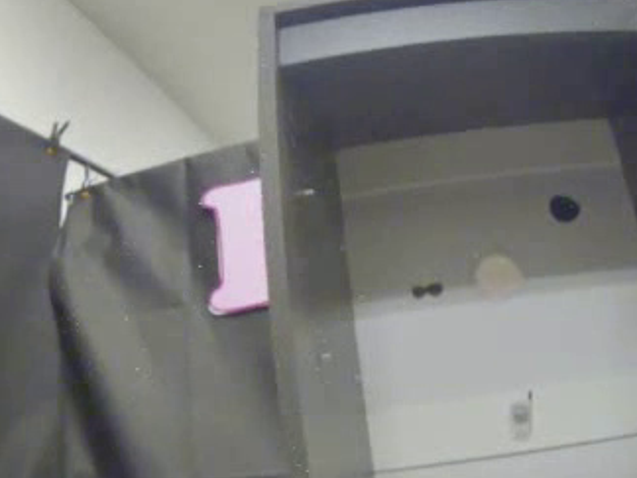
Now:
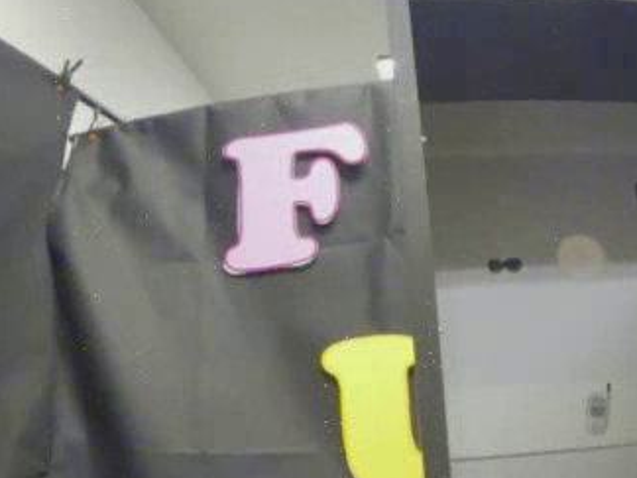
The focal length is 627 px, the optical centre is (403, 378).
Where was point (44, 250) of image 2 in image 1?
[47, 303]
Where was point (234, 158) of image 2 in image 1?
[212, 207]
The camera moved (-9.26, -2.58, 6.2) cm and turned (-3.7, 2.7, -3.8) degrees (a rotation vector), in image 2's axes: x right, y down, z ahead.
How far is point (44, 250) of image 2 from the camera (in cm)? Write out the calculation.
Same point in image 1: (47, 303)
Lens distortion: too large to triangulate
Depth ≈ 100.5 cm
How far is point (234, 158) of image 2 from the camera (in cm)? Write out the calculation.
Same point in image 1: (212, 207)
Lens distortion: too large to triangulate
Depth ≈ 95.4 cm
